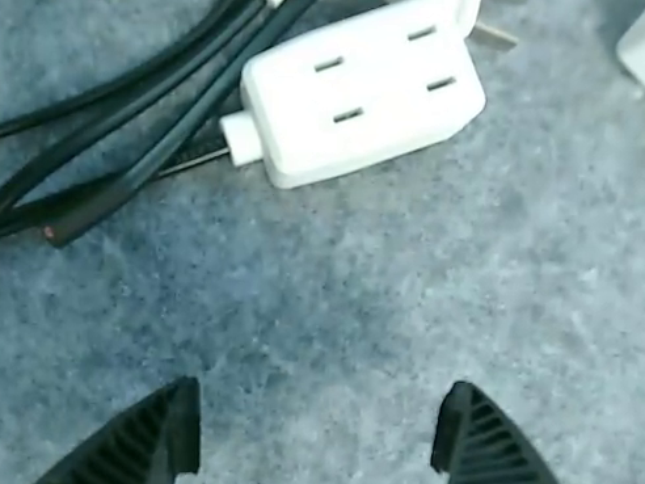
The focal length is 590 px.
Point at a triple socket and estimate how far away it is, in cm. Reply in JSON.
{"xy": [355, 88], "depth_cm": 13.1}
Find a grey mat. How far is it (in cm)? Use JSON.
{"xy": [337, 293], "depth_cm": 14.6}
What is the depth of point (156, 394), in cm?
11.8
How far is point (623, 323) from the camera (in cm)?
15.4
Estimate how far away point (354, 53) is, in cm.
13.1
